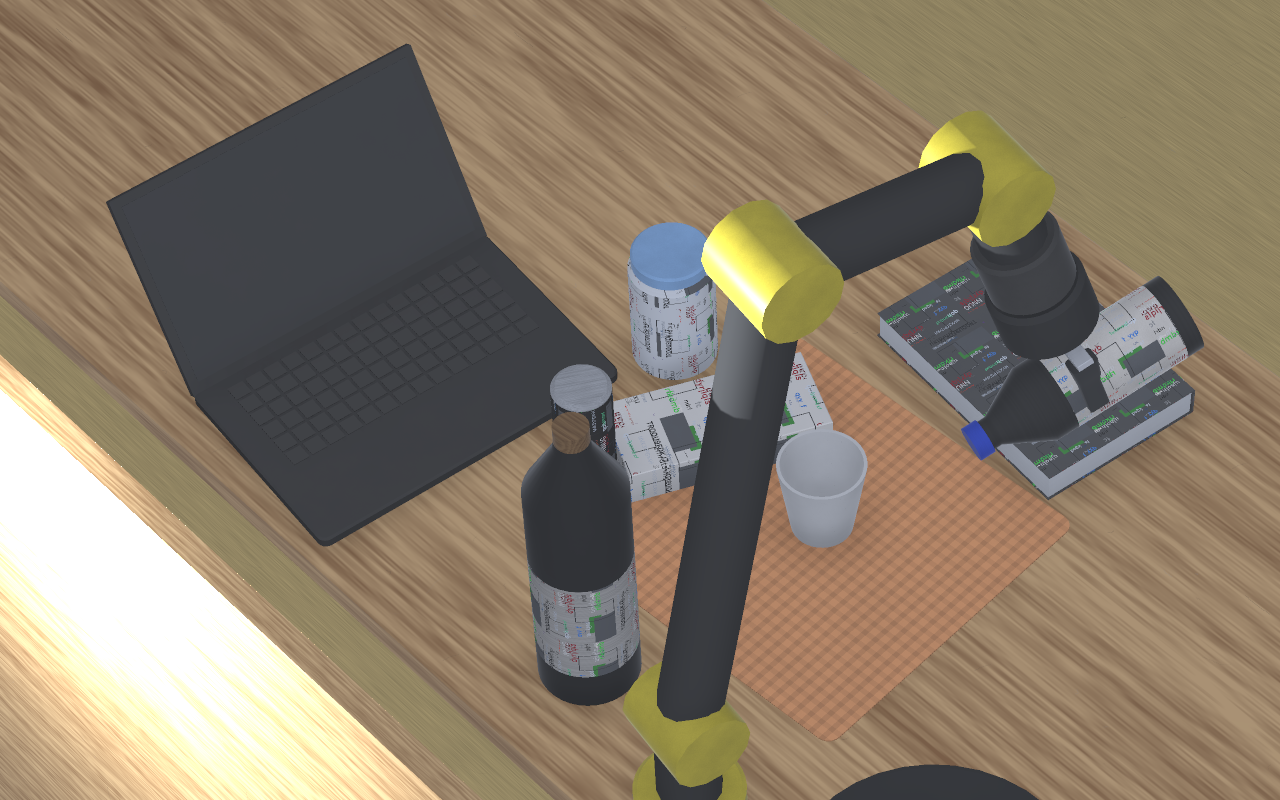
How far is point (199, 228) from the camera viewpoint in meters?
3.571

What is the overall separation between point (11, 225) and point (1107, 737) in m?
1.150

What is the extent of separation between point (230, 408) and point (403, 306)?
189 mm

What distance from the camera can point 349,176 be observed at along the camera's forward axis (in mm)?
3633

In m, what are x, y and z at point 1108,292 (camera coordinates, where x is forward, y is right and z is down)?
(3.651, 0.424, -0.097)

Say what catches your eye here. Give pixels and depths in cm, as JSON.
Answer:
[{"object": "jar", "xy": [671, 302], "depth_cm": 351.7}, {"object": "laptop", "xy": [346, 300], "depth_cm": 365.4}]

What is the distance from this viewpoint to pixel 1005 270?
10.037 feet

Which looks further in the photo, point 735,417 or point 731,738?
point 731,738

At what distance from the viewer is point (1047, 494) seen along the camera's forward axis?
11.471ft

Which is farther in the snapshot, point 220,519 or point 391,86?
point 220,519

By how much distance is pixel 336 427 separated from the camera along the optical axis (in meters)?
3.566

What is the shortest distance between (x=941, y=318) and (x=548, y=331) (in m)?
0.353

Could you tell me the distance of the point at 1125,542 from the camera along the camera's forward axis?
346.4 cm

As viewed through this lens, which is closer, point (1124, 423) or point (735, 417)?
point (735, 417)

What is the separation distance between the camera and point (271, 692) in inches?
112.76

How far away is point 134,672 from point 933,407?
0.830 m

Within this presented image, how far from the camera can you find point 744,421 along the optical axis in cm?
294.2

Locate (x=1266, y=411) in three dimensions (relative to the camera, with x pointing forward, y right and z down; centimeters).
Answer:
(355.3, 55.2, 1.0)
